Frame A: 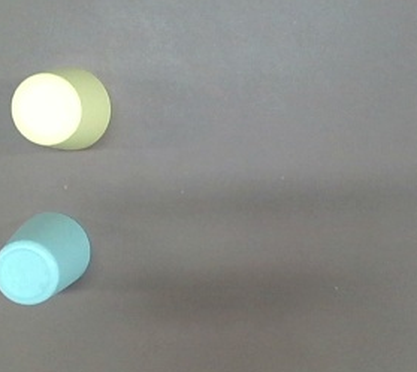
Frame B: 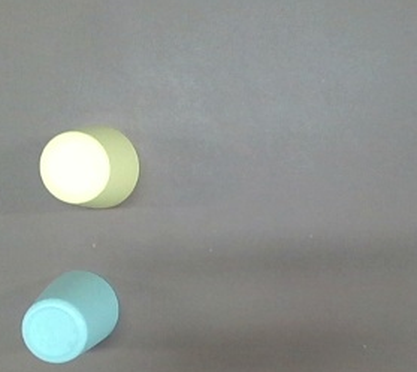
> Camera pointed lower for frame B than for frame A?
no
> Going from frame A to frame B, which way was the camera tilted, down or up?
up
